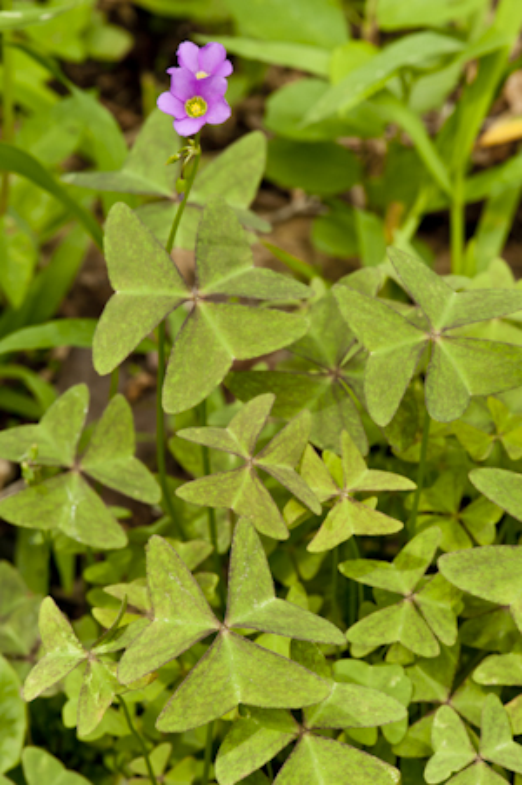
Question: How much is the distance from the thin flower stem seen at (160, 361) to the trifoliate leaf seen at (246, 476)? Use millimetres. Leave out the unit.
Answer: 41

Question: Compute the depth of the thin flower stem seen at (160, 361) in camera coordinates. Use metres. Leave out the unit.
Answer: 0.27

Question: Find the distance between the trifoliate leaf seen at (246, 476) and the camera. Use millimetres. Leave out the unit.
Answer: 252

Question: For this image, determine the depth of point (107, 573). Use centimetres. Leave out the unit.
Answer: 29

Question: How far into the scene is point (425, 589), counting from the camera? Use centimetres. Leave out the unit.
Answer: 25

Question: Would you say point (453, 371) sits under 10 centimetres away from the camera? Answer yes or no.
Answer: no

